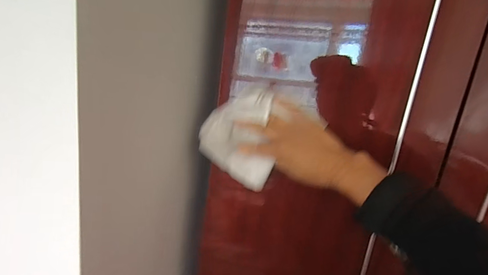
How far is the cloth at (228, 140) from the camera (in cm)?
42.1
